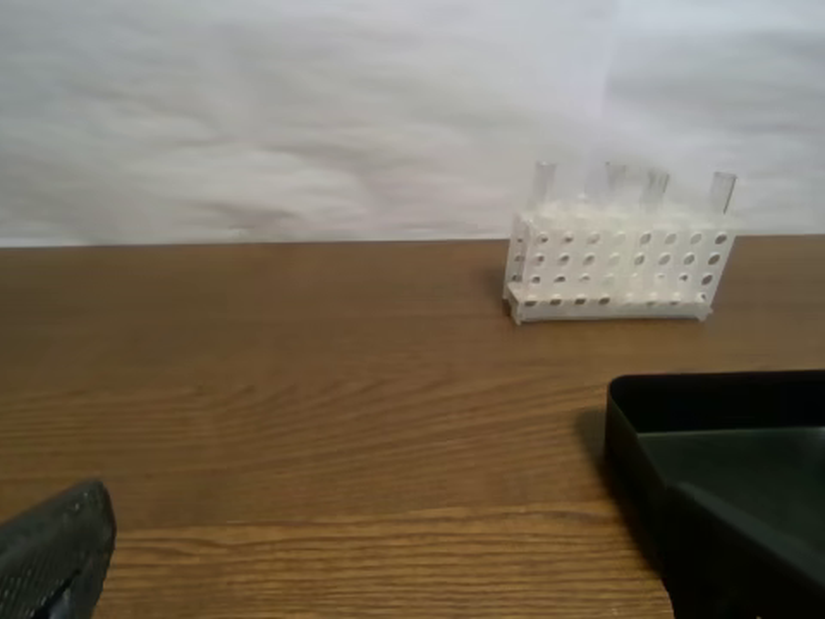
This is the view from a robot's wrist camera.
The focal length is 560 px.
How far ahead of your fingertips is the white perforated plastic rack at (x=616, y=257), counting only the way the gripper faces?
14.7 inches
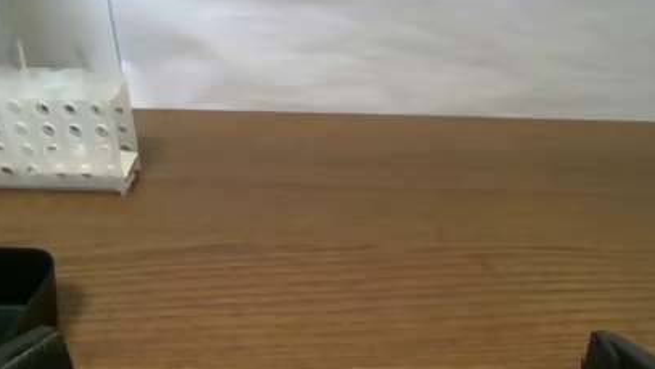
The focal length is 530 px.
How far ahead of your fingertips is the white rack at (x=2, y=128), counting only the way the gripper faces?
12.2 inches
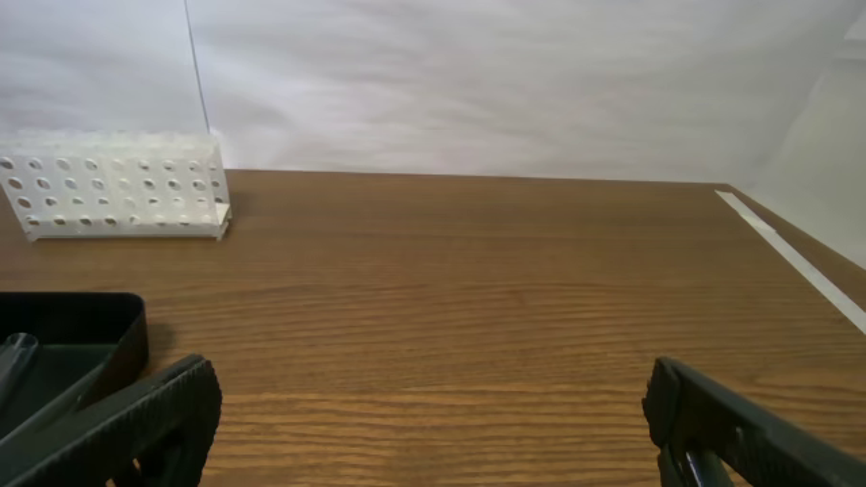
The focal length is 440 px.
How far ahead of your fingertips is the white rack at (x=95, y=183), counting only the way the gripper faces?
11.2 inches
